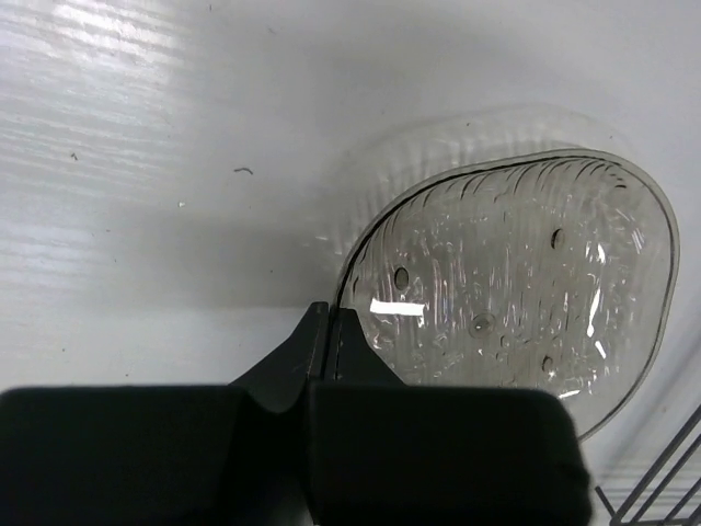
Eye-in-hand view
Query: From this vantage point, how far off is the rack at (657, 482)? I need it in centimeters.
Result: 27.0
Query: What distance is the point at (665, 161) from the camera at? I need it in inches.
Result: 6.5
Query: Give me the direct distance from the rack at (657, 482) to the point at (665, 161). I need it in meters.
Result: 0.219
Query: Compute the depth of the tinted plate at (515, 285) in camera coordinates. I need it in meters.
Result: 0.160
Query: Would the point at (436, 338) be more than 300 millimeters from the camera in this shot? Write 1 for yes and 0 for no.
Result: 0
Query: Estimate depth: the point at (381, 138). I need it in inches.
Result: 5.3
